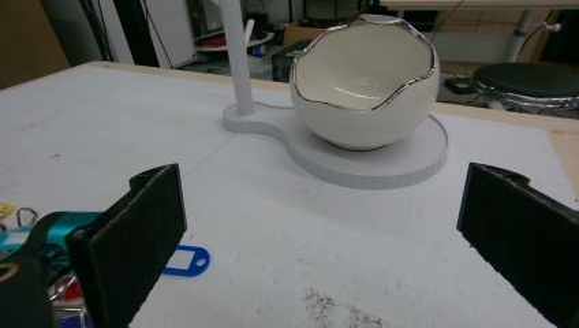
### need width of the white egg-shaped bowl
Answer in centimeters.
about 12.7 cm

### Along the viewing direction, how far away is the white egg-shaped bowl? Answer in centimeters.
about 31.0 cm

